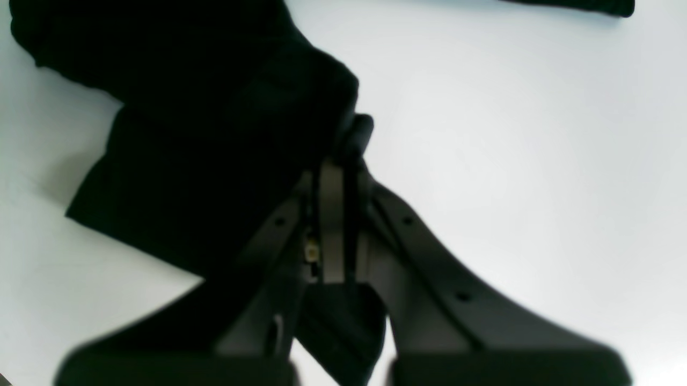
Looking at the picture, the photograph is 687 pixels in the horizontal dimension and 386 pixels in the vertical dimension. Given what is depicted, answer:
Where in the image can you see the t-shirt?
(214, 106)

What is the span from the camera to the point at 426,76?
0.207 meters

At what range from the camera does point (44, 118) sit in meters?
0.177

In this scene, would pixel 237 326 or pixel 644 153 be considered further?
pixel 644 153

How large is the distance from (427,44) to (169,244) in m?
0.209

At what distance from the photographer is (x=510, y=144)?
204mm

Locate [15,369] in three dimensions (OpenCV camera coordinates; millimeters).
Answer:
(-180, 96, 156)

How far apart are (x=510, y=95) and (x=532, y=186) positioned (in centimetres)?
6.7

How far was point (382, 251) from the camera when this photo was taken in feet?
0.274

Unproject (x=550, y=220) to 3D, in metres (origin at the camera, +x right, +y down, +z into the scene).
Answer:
(0.140, 0.018, 0.199)

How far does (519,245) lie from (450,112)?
10.1 cm

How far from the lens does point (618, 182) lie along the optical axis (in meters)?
0.208

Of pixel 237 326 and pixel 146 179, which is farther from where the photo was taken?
pixel 146 179

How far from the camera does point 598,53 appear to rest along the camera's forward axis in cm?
22.4

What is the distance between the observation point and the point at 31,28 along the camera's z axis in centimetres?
15.2

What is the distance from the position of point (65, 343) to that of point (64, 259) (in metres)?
0.046

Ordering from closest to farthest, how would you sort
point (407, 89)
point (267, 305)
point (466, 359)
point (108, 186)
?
point (466, 359), point (267, 305), point (108, 186), point (407, 89)

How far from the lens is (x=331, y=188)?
3.99 inches
